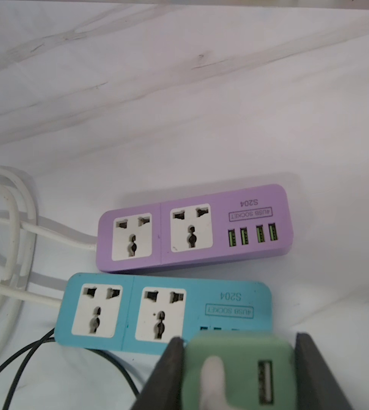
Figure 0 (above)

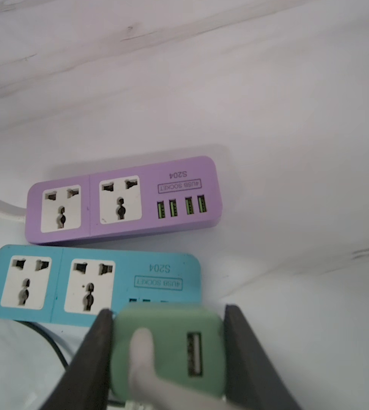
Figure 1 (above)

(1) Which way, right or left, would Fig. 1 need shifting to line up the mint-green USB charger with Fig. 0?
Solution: right
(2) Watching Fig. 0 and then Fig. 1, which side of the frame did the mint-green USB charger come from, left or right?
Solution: right
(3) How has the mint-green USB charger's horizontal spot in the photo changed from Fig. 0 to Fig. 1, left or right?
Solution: left
